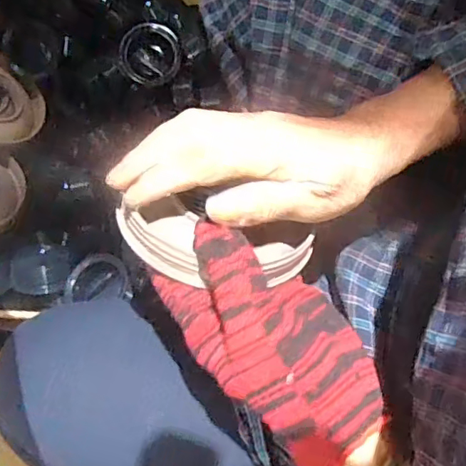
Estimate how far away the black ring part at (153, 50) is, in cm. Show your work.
Edges: (149, 21), (149, 88)
True size ≈ 7.7 cm
Size in the image = 88 − 21 = 67 px
Focal length ≈ 530 px
Depth = focal length × true size / size in the image = 530 × 7.7 / 67 = 60.9 cm
